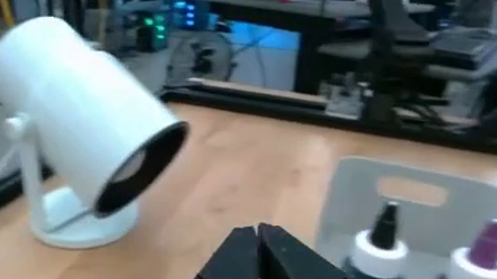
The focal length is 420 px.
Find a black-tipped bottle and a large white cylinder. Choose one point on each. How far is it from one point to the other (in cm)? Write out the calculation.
Black-tipped bottle: at (376, 261), depth ≈ 22.9 cm
Large white cylinder: at (112, 137), depth ≈ 31.8 cm
Difference across the image ≈ 17.9 cm
Depth difference = 31.8 - 22.9 = 8.9 cm
Total distance = √(difference across the image² + depth difference²) = √(17.9² + 8.9²) = 20.0 cm
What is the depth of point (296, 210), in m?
0.457
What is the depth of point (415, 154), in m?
0.617
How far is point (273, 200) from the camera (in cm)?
47.5
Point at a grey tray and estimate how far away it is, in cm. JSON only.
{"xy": [440, 223], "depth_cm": 38.3}
